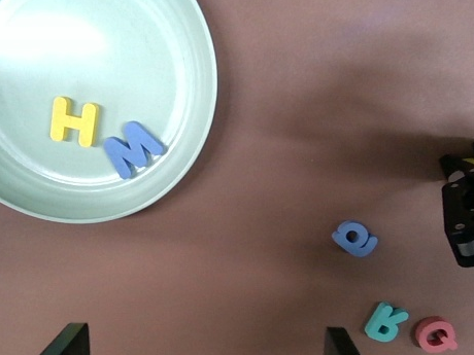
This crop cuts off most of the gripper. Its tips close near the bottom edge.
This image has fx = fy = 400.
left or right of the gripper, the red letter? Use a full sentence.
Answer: The lateral correction needed for the red letter is to the right.
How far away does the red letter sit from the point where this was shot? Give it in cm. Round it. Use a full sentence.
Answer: From where the picture was taken, the red letter is about 35 cm away.
